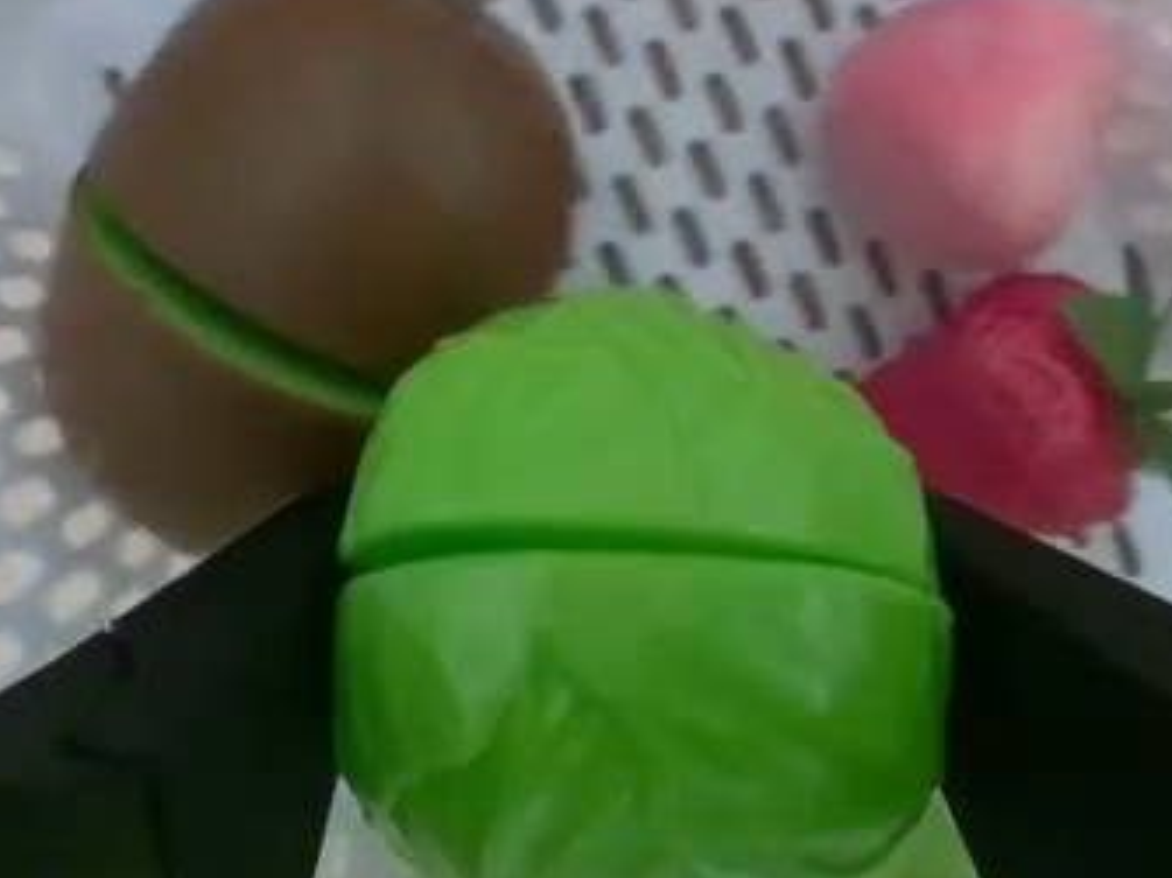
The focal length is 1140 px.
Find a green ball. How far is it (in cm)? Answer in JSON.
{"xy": [645, 620], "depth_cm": 7.3}
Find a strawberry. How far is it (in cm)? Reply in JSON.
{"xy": [1019, 397], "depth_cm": 12.6}
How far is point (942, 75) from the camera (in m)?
0.125
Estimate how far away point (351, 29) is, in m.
0.101
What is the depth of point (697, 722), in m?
0.073
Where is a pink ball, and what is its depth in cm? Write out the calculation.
Pixel: (981, 89)
Edge pixels: (839, 83), (1097, 159)
Size in the image = √((1097 − 839)² + (159 − 83)²) = 269 px
Actual size ≈ 3.0 cm
Depth = focal length × actual size ÷ size in the image = 1140 × 3.0 ÷ 269 = 12.7 cm
